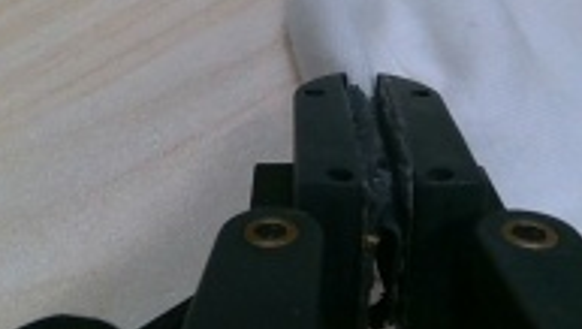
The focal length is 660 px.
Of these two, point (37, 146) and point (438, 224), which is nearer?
point (438, 224)

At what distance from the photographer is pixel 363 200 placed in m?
0.076

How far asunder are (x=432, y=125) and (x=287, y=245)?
0.092 feet

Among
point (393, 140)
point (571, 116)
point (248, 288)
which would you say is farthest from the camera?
point (571, 116)

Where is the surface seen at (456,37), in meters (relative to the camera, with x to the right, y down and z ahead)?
(0.028, -0.022, 0.109)

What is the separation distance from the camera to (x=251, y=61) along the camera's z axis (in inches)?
4.81

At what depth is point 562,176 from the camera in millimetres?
101

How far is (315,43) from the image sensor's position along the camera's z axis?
0.106 meters

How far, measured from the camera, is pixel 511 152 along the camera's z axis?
0.334 feet

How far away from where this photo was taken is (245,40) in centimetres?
12.4

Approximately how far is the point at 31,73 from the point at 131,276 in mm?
42

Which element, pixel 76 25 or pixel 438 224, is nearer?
pixel 438 224

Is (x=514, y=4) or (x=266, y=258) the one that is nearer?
(x=266, y=258)

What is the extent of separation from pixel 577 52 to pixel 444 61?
1.10 inches

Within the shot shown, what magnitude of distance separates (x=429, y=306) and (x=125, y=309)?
0.051 metres

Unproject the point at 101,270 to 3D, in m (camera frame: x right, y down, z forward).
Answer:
(-0.030, 0.016, 0.107)

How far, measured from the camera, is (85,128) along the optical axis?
0.115 meters

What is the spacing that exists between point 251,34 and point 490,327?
75mm

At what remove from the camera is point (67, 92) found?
11.7 centimetres

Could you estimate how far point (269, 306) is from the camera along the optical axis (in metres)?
0.062

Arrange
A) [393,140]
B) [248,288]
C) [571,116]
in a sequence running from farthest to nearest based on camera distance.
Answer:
1. [571,116]
2. [393,140]
3. [248,288]

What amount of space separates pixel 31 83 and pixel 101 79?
1.2 cm

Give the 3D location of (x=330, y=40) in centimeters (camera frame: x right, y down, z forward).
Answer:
(0.6, -2.0, 10.2)
